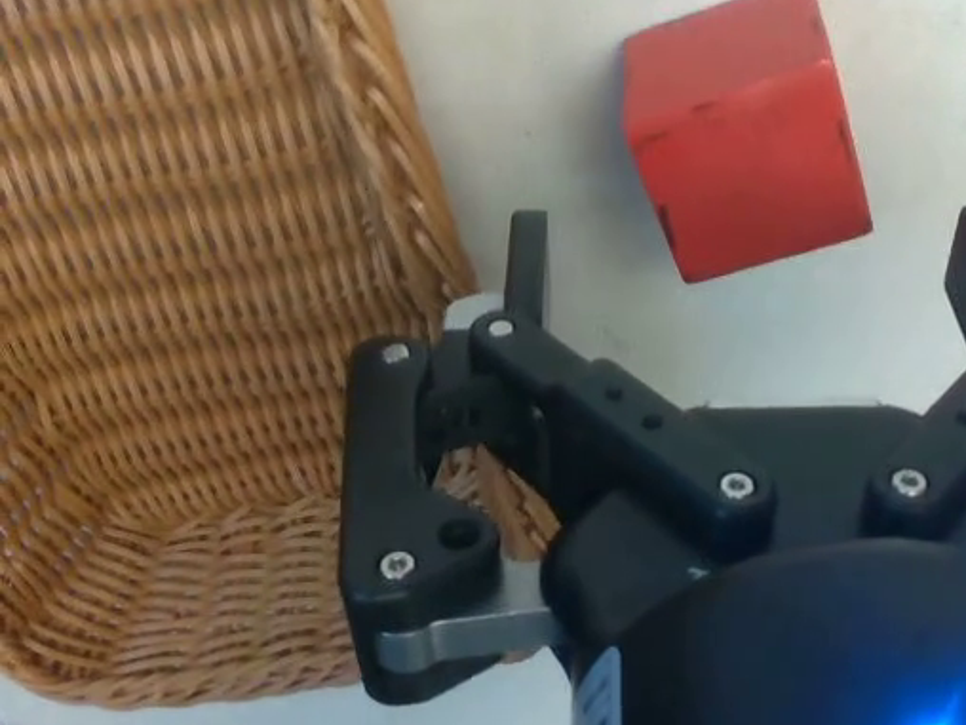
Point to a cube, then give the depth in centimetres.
746,126, 25.8 centimetres

